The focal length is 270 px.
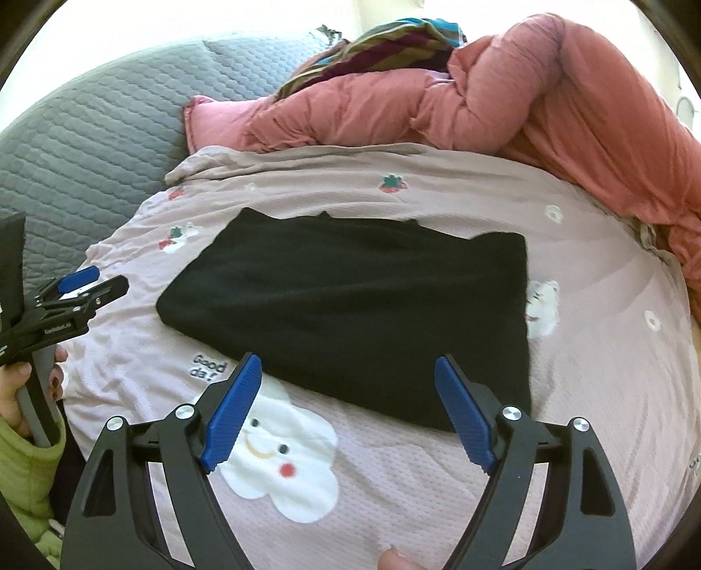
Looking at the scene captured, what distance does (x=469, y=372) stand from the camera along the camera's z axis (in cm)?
19.7

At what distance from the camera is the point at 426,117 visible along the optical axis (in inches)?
16.99

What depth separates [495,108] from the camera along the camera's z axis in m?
0.342

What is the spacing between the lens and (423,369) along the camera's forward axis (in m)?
0.207

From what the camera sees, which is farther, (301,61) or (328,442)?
(301,61)

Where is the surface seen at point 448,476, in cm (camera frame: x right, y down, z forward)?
(7.0, 13.1, 14.5)

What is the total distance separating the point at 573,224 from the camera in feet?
0.998

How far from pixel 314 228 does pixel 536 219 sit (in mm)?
338

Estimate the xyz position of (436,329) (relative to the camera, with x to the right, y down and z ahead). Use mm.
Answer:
(80, 38, 233)

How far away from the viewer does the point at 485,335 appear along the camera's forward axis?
220mm

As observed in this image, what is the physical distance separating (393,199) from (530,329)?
0.277 meters

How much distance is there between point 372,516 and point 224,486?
0.373 feet

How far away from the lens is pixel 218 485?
151 mm

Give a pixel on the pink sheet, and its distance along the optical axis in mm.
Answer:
(394,504), 136 mm

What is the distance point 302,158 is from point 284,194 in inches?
6.54

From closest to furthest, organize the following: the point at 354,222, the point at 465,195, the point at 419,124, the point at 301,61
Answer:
the point at 354,222, the point at 465,195, the point at 419,124, the point at 301,61

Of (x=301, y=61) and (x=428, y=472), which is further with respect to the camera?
(x=301, y=61)

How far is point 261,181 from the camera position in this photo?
54.1 cm

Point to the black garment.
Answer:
[350,316]
